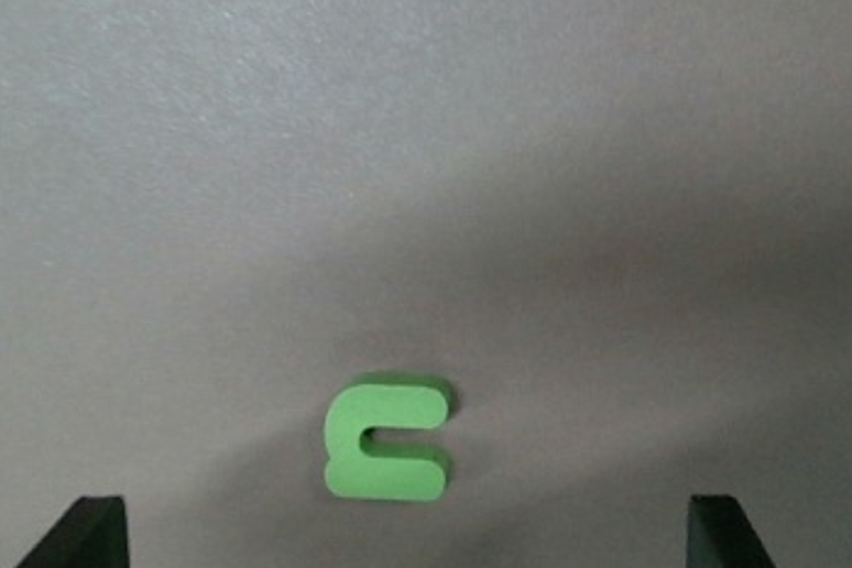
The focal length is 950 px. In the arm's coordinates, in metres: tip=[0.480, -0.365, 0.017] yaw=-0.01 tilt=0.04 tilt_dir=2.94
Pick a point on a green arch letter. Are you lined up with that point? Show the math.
Green arch letter: at (368, 466)
Where the gripper would land: (421, 467)
Gap right in the image ≈ -0.011 m
Gap up in the image ≈ 0.001 m
Image right, in the arm's axes = (cos(yaw), sin(yaw)) = (cos(-0.01), sin(-0.01)) = (1.000, -0.010)
Image up, in the arm's axes = (-sin(yaw), cos(yaw)) = (0.010, 1.000)
Move = gap right * image right + gap up * image up = -0.011 * (1.000, -0.010) + 0.001 * (0.010, 1.000) = (-0.011, 0.001) m
Target = tip + move = (0.480, -0.365) + (-0.011, 0.001) = (0.469, -0.364) m
Length of the move = sqrt((-0.011)^2 + 0.001^2) = 0.011 m
Lined up (within 0.02 m)? 0.011 < 0.02, so yes
